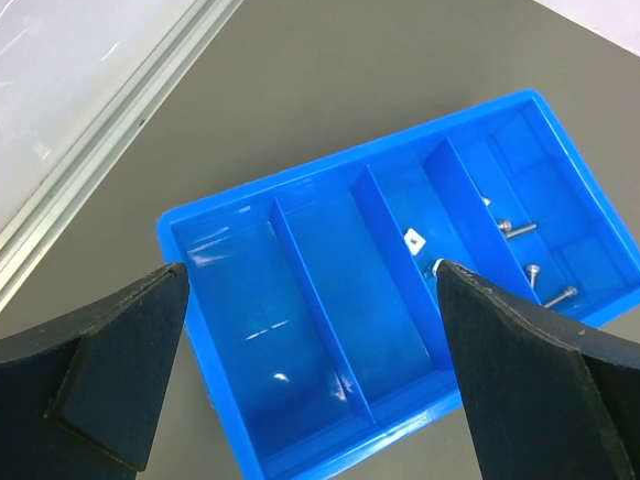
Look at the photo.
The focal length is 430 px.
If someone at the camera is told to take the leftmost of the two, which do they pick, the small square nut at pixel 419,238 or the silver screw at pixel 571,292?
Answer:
The small square nut
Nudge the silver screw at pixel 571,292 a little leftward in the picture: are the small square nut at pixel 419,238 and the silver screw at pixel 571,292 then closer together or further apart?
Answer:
Closer together
